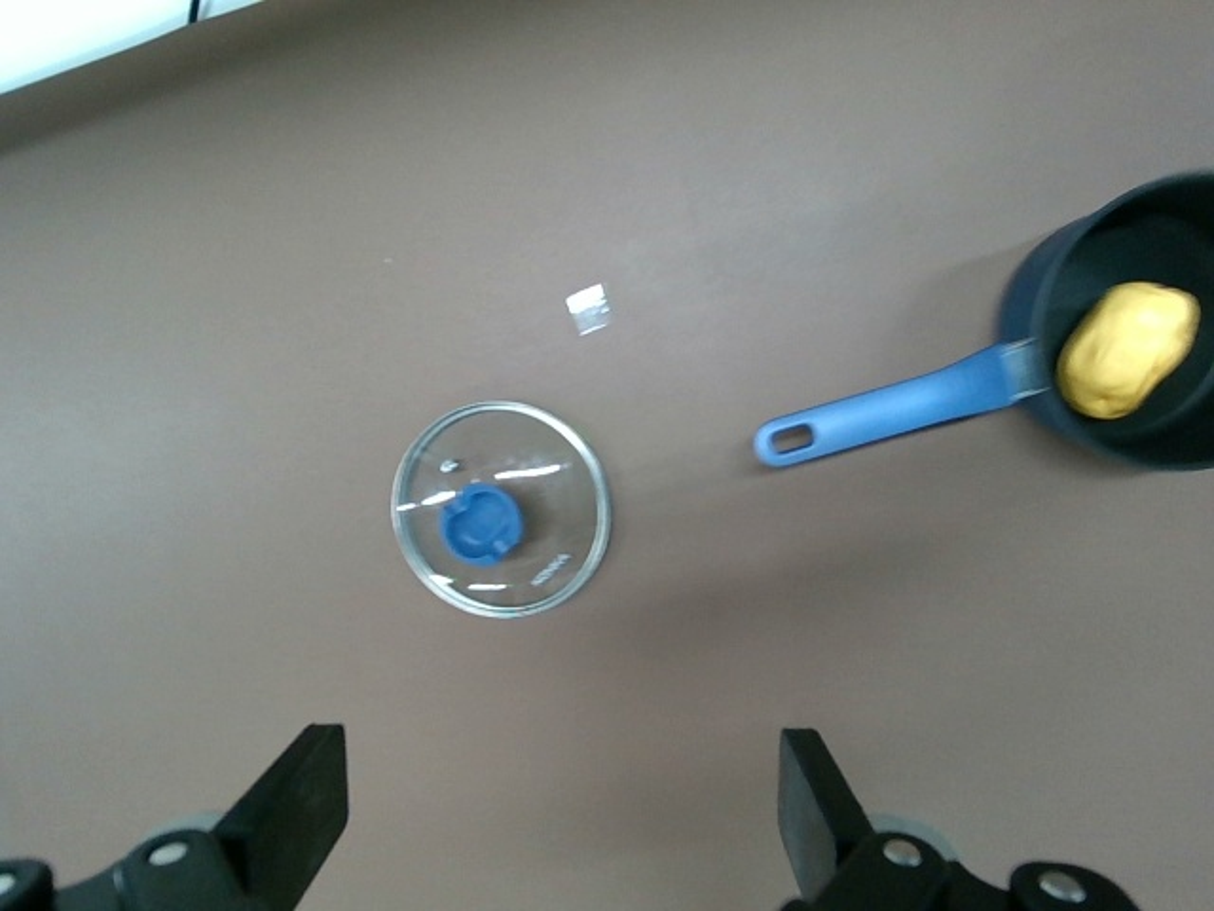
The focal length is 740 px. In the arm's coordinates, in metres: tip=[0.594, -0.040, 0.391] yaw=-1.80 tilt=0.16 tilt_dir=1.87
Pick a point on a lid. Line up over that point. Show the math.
Lid: pixel (501, 509)
Going straight down, the gripper lands at: (674, 456)
Offset right in the picture ≈ -0.122 m
Offset up in the picture ≈ -0.032 m
Picture right, in the arm's axes = (cos(yaw), sin(yaw)) = (cos(-1.80), sin(-1.80)) = (-0.227, -0.974)
Picture up, in the arm's axes = (-sin(yaw), cos(yaw)) = (0.974, -0.227)
Move = offset right × picture right + offset up × picture up = -0.122 × (-0.227, -0.974) + (-0.032) × (0.974, -0.227) = (-0.003, 0.126) m
New position = tip + move = (0.594, -0.040) + (-0.003, 0.126) = (0.591, 0.086) m
Length of the move = √((-0.003)² + 0.126²) = 0.126 m
Lined up already (within 0.02 m)? 0.126 ≥ 0.02, so no
